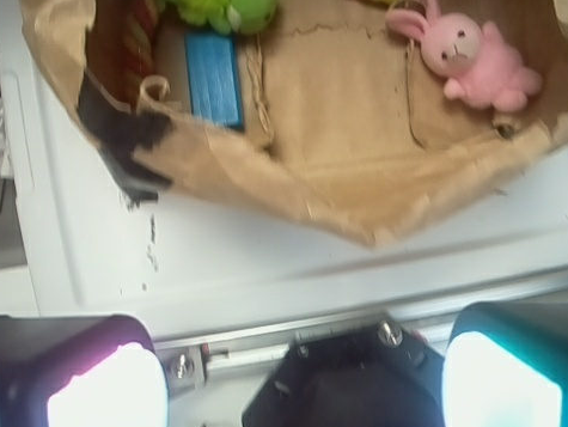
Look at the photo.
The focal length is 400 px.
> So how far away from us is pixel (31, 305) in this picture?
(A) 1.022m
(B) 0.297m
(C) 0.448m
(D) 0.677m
B
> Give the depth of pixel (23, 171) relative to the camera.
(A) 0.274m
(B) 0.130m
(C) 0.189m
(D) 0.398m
A
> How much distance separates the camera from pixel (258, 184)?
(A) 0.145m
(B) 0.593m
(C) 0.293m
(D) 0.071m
A
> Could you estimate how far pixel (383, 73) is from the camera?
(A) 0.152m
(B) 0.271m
B
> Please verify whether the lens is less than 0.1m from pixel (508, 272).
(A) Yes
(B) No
B
